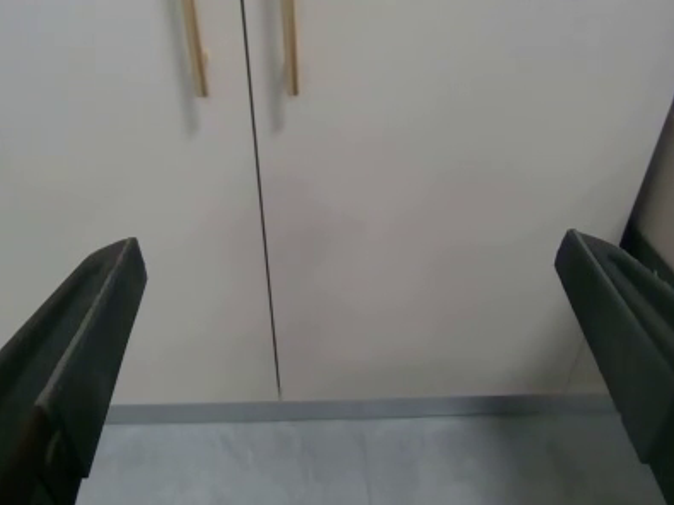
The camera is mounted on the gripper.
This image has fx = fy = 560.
camera depth of the surface at (151, 14): 48 cm
the surface at (139, 140) to the surface at (657, 9) straight line: 49 cm
closer one (the surface at (541, 502), the surface at (434, 103)): The surface at (434, 103)
point-to-point distance the surface at (551, 111)–the surface at (434, 103): 12 cm
3D distance between the surface at (529, 50) and the surface at (151, 14): 34 cm
lens-to-surface at (139, 140) distance: 55 cm
the surface at (657, 9) depth: 51 cm
